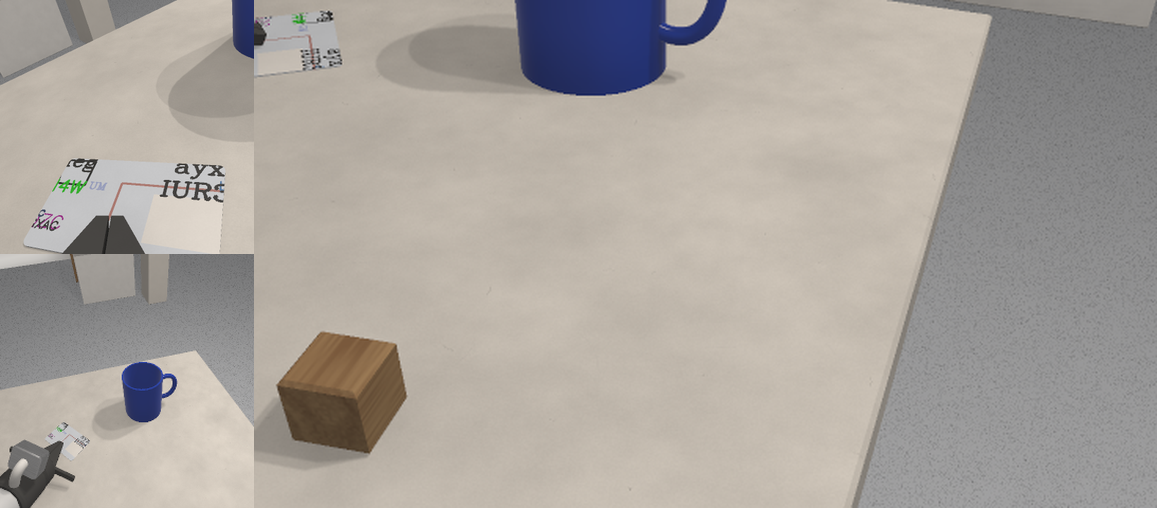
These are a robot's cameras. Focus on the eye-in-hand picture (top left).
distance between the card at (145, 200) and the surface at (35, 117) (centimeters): 12
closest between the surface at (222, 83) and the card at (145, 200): card at (145, 200)
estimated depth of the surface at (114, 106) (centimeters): 20
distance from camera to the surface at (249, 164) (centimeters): 14
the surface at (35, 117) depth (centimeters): 22
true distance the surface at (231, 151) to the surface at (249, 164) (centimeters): 1
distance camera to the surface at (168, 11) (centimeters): 32
